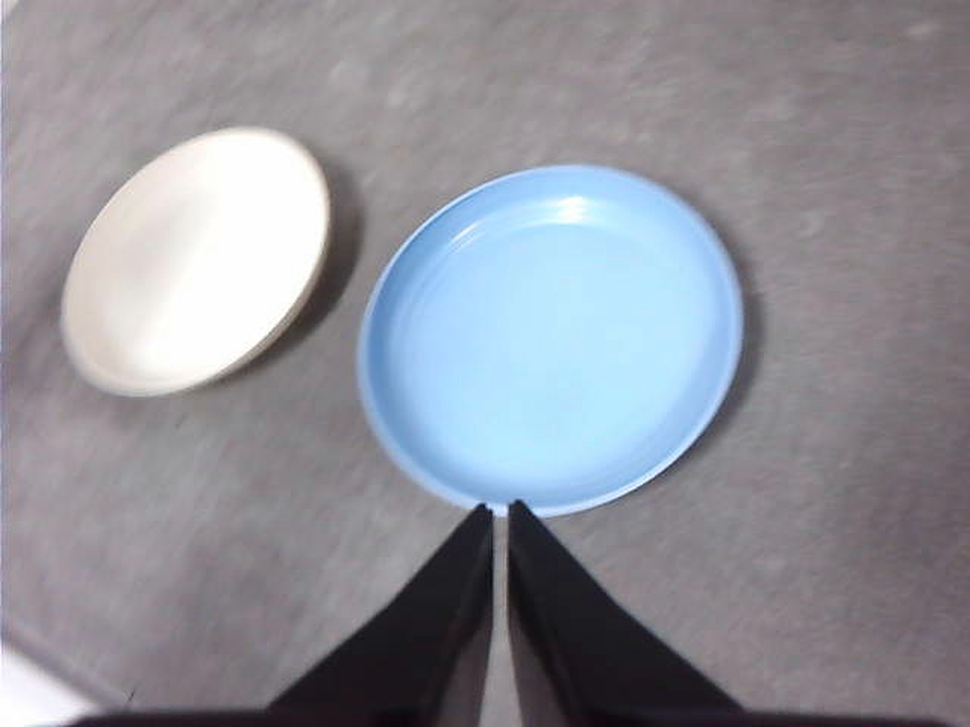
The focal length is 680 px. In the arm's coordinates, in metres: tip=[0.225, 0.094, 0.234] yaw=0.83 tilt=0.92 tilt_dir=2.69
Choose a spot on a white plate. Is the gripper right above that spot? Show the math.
White plate: at (196, 259)
Spot straight below the gripper: (664, 649)
Error right in the picture ≈ -0.289 m
Error up in the picture ≈ 0.255 m
Picture right, in the arm's axes = (cos(yaw), sin(yaw)) = (cos(0.83), sin(0.83)) = (0.675, 0.738)
Picture up, in the arm's axes = (-sin(yaw), cos(yaw)) = (-0.738, 0.675)
Move = error right × picture right + error up × picture up = -0.289 × (0.675, 0.738) + 0.255 × (-0.738, 0.675) = (-0.383, -0.041) m
Goal = tip + move = (0.225, 0.094) + (-0.383, -0.041) = (-0.158, 0.053) m
Distance to move = √((-0.383)² + (-0.041)²) = 0.385 m
Lined up (within 0.02 m)? 0.385 ≥ 0.02, so no
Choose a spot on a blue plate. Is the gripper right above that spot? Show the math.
Blue plate: at (552, 333)
Spot straight below the gripper: (664, 649)
Error right in the picture ≈ -0.040 m
Error up in the picture ≈ 0.158 m
Picture right, in the arm's axes = (cos(yaw), sin(yaw)) = (cos(0.83), sin(0.83)) = (0.675, 0.738)
Picture up, in the arm's axes = (-sin(yaw), cos(yaw)) = (-0.738, 0.675)
Move = error right × picture right + error up × picture up = -0.040 × (0.675, 0.738) + 0.158 × (-0.738, 0.675) = (-0.144, 0.077) m
Goal = tip + move = (0.225, 0.094) + (-0.144, 0.077) = (0.081, 0.171) m
Distance to move = √((-0.144)² + 0.077²) = 0.163 m
Lined up (within 0.02 m)? 0.163 ≥ 0.02, so no
